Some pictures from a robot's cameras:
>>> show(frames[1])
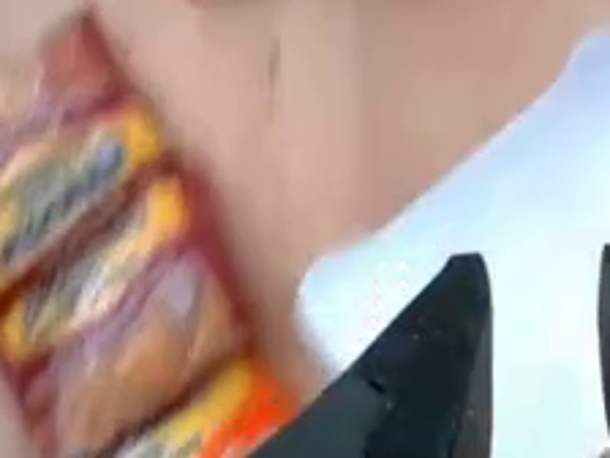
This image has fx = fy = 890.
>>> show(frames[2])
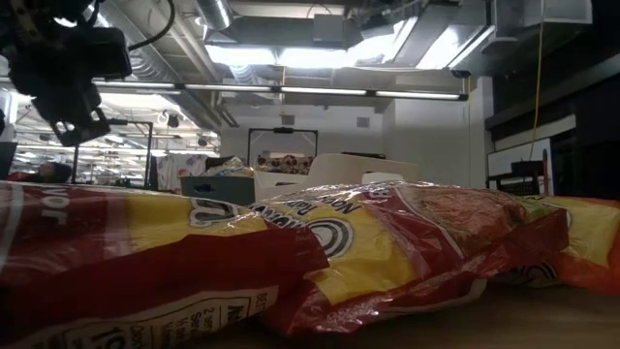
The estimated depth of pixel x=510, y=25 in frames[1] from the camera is 474 mm.
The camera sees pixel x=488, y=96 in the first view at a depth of 472 mm.
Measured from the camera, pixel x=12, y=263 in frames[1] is 510 mm away.
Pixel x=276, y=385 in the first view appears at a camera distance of 472 mm.
